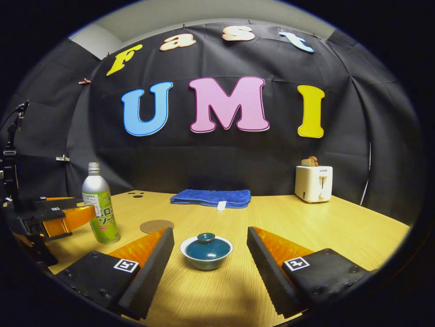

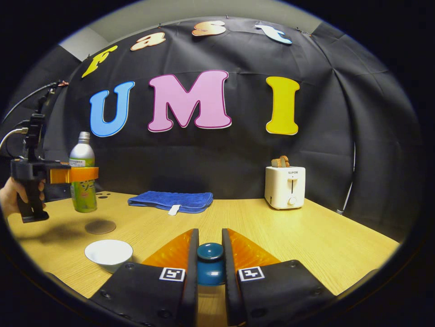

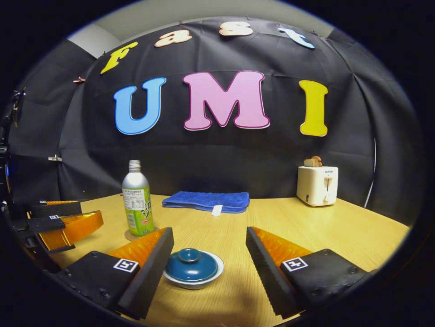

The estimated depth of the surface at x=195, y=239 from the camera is 293 mm.
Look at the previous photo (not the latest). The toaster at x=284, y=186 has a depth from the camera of 451 mm.
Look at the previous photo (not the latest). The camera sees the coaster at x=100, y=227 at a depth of 269 mm.
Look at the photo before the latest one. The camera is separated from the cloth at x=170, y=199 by 581 mm.
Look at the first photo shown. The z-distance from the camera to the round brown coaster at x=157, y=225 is 348 mm.
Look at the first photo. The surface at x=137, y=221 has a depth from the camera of 362 mm.
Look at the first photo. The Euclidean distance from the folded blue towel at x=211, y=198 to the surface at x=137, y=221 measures 351 mm.
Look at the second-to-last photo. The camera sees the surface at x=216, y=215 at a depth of 471 mm.
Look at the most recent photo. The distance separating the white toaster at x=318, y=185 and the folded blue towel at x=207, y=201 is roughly 447 mm.
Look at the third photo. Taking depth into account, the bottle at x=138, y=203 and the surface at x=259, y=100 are 620 mm apart.
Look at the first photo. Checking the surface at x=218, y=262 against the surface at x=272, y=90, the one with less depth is the surface at x=218, y=262.
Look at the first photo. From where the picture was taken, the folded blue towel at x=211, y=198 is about 637 mm away.
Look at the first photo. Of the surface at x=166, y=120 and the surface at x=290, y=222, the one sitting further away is the surface at x=166, y=120.
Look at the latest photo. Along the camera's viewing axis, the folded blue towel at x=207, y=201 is 577 mm out.
